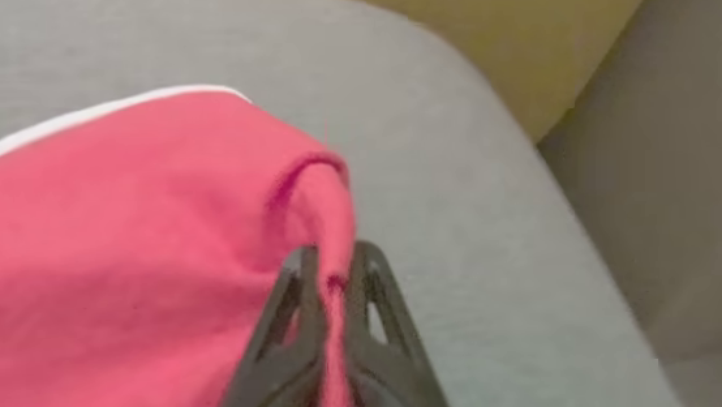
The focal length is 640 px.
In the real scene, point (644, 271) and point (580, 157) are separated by 12.2 cm, point to point.
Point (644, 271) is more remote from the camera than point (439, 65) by 24.6 cm.
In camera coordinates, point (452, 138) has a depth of 28.6 cm.
